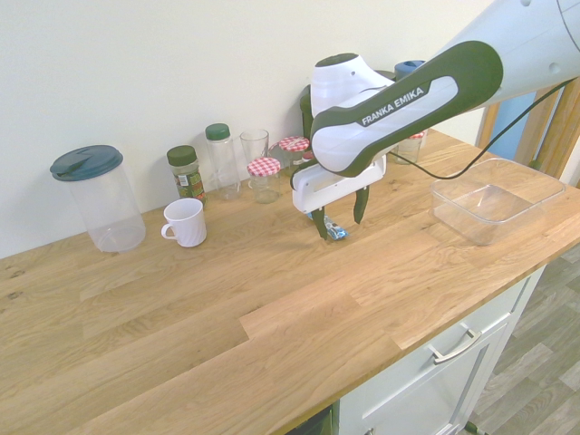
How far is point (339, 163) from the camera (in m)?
0.470
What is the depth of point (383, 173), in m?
0.706
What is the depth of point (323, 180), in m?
0.639
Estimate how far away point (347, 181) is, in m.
0.667
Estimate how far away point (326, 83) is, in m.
0.532
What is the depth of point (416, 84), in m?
0.365
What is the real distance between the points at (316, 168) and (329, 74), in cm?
16.3
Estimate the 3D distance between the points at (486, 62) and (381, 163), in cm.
36.6
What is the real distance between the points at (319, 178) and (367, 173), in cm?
11.3
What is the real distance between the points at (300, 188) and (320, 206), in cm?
6.3
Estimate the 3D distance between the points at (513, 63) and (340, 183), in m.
0.364
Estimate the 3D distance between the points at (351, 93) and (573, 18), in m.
0.281
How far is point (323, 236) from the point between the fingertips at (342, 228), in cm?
5.0
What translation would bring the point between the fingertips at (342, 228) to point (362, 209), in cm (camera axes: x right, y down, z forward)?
3.9, -4.0, -1.7
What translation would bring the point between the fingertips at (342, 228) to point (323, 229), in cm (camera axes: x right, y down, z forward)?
-4.3, 0.0, -4.5
